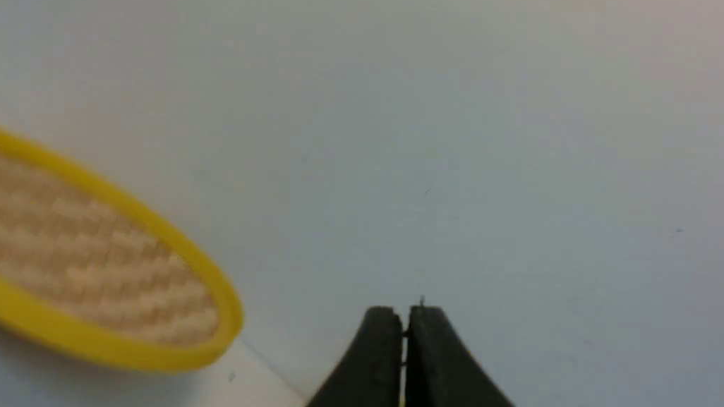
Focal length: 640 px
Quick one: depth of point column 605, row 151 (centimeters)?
roughly 59.0 cm

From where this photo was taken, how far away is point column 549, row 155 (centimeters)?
roughly 59.5 cm

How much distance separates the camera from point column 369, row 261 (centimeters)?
roughly 63.5 cm

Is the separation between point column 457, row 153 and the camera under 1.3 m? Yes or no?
yes

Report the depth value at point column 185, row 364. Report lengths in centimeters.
roughly 39.7 cm

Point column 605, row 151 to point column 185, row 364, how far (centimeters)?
roughly 41.5 cm

